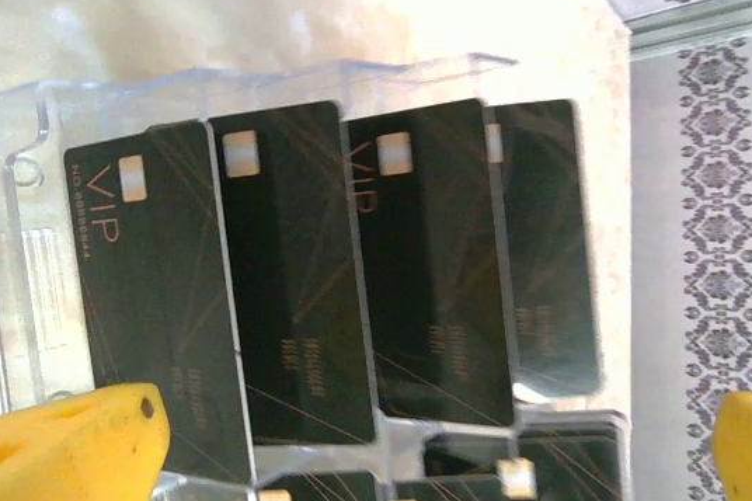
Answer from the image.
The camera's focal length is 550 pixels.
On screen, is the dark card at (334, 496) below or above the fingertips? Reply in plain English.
In the image, the dark card at (334, 496) is below the fingertips.

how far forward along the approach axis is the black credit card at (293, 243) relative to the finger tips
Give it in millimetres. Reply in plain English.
Along where the gripper points, the separation between its tips and the black credit card at (293, 243) is 50 millimetres.

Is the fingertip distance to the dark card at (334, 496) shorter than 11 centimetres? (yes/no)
yes

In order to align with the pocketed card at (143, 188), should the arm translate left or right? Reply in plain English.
The lateral correction needed for the pocketed card at (143, 188) is to the left.

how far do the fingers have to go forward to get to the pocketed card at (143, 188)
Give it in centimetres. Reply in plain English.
Along the gripper's pointing direction, the pocketed card at (143, 188) lies ahead of the fingertips by 5.4 centimetres.

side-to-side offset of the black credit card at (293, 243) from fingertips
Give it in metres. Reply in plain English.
Compared with the fingertips, the black credit card at (293, 243) sits off to the side by 0.036 metres to the left.

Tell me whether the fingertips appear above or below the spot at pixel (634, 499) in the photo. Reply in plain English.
In the photo, the fingertips are above the spot at pixel (634, 499).

